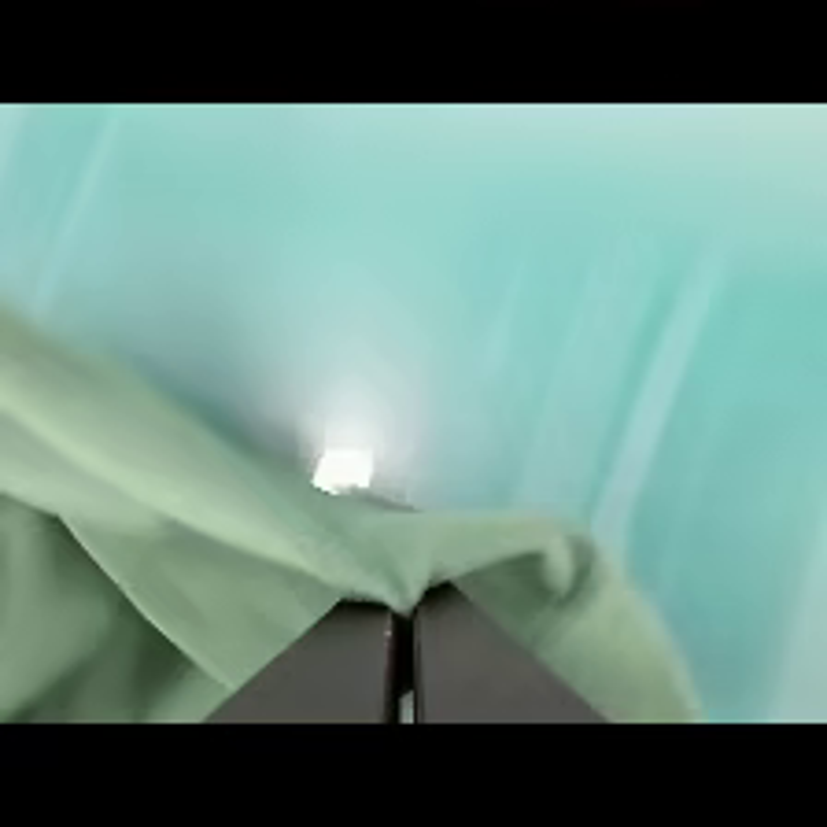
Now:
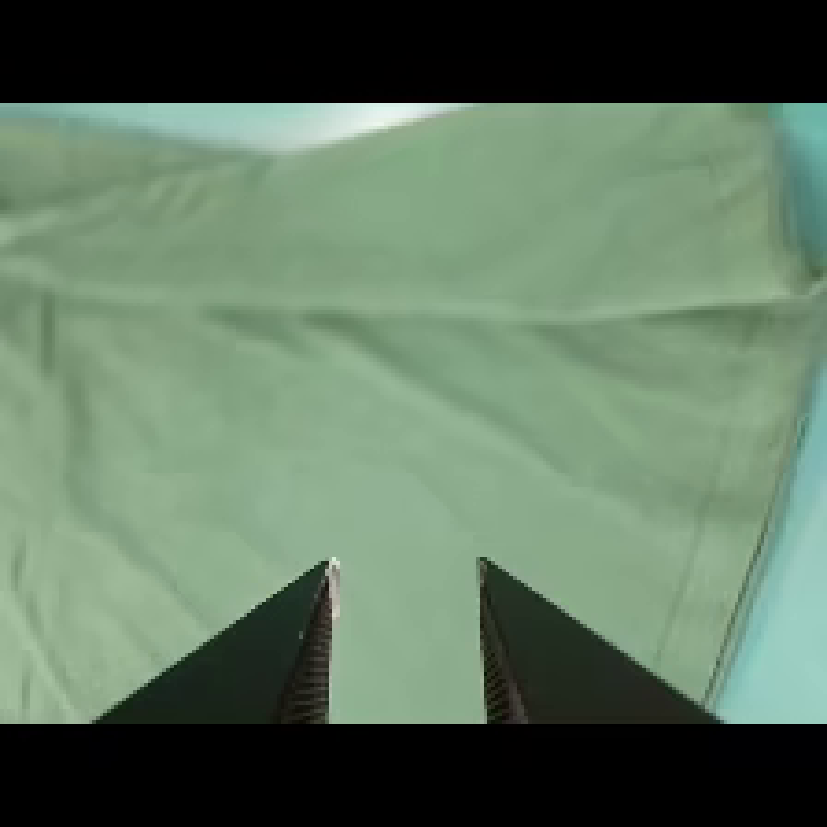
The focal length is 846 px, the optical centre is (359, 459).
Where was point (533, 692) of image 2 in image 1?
on the gripper
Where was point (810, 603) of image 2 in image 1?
out of view
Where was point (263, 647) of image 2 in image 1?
on the gripper
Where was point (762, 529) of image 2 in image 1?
out of view
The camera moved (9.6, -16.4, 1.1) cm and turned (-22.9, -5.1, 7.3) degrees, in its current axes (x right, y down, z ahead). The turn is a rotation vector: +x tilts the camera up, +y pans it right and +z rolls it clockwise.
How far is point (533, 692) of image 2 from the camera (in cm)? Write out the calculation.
Same point in image 1: it moves with the camera, so can't triangulate
Depth: about 11.9 cm
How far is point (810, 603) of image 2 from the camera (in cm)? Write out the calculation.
Same point in image 1: out of view, so can't triangulate
Depth: about 34.0 cm
